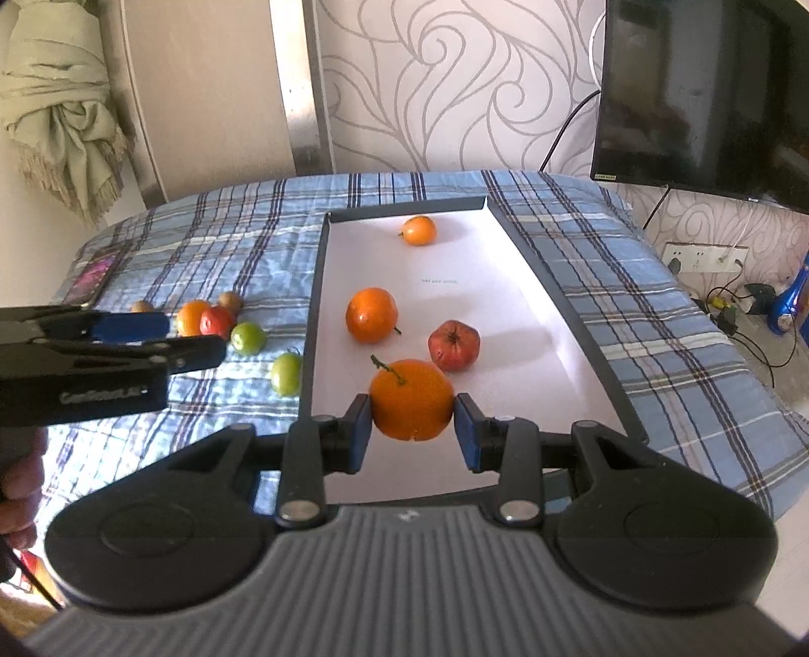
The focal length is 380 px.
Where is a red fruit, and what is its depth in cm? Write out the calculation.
Pixel: (453, 345)
Edges: (428, 345), (480, 345)
Apparent size = 480 - 428 = 52 px
Physical size ≈ 3.3 cm
Distance = focal length * physical size / apparent size = 380 * 3.3 / 52 = 24.1 cm
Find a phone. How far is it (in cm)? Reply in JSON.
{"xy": [88, 286], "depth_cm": 37.3}
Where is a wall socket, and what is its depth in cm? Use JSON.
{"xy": [698, 259], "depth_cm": 75.4}
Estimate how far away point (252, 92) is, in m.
0.492
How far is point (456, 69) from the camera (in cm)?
52.5
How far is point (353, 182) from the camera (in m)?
0.494
